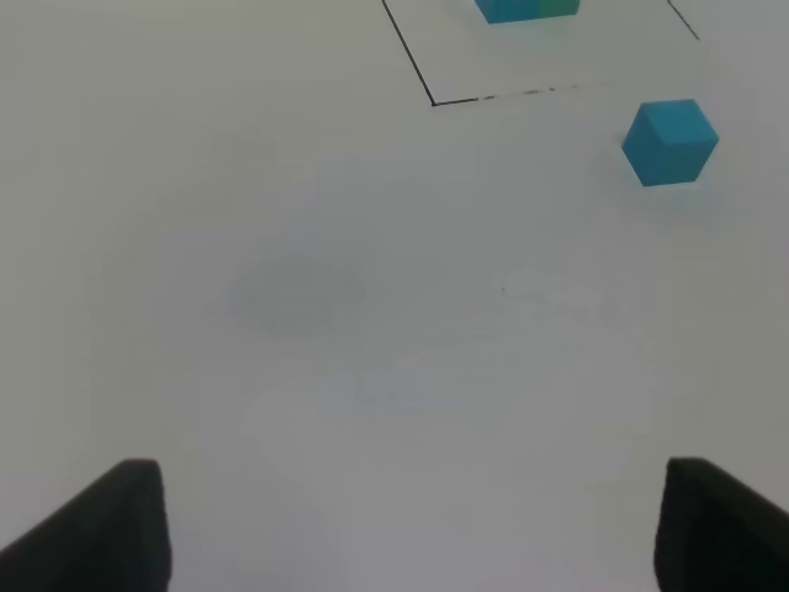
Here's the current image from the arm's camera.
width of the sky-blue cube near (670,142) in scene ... 6.2 cm
